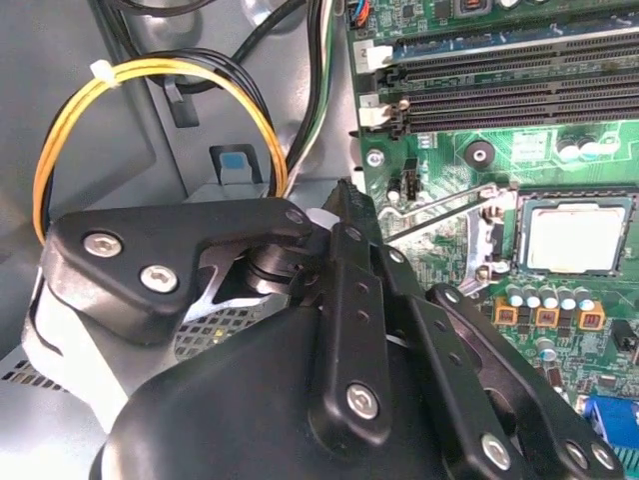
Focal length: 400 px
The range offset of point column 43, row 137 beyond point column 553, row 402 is 54 millimetres.
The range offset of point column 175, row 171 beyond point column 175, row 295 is 152 millimetres.
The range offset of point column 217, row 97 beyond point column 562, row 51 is 63 millimetres.
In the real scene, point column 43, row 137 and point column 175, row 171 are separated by 80 millimetres, point to point.
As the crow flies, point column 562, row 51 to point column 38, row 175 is 180 millimetres.
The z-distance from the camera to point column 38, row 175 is 132 millimetres.
